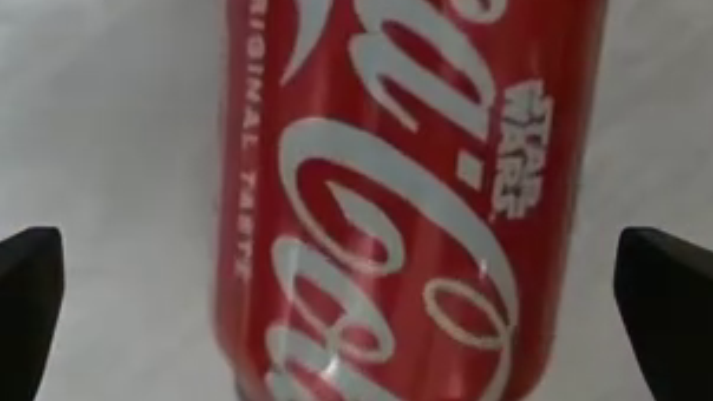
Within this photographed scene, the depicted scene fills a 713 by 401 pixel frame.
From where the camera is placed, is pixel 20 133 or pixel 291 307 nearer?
pixel 291 307

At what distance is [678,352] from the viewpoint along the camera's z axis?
0.324ft

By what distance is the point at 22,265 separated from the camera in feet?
0.29

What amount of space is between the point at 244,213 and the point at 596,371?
12.8cm

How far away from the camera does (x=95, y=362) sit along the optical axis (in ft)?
0.59

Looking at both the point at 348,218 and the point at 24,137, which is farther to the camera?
the point at 24,137

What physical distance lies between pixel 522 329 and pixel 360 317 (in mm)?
27

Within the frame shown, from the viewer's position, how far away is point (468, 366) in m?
0.12

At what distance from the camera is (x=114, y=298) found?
6.94 inches

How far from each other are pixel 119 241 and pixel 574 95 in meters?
0.10

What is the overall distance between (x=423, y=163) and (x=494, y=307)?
2.6cm

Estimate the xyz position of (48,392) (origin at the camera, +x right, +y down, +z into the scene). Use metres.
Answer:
(-0.074, 0.046, 0.180)

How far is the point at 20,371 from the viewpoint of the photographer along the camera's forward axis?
9.1 cm

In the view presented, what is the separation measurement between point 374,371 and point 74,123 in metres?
0.09

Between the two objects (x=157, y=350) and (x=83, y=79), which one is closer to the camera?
(x=83, y=79)

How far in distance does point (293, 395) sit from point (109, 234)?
0.07 m

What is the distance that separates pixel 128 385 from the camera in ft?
0.60

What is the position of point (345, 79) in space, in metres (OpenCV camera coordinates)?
(-0.002, -0.018, 0.110)

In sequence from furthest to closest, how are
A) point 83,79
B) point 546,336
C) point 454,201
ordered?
point 83,79, point 546,336, point 454,201

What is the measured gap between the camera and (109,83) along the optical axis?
160 millimetres

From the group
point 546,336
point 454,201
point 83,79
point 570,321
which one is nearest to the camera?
point 454,201

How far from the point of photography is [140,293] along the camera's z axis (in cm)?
17.7

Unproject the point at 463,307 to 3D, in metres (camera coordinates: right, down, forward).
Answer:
(0.016, 0.016, 0.120)
